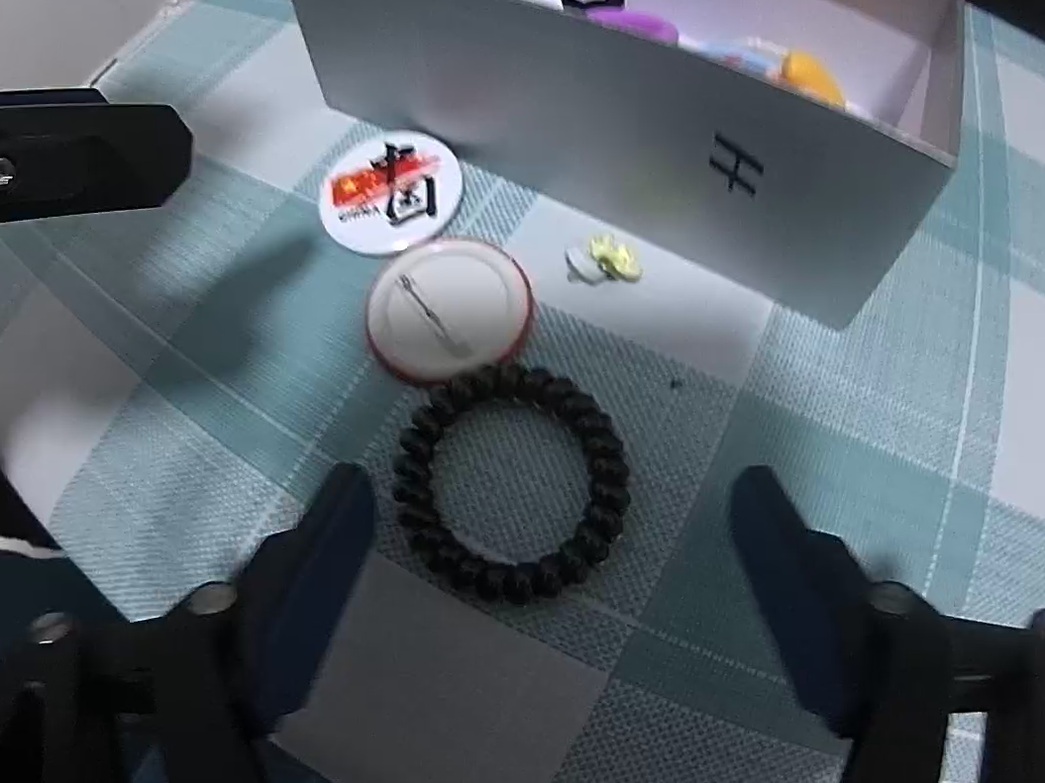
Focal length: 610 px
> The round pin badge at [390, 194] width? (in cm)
4.2
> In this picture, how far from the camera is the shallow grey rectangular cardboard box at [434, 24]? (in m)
0.137
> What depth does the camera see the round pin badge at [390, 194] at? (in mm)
165
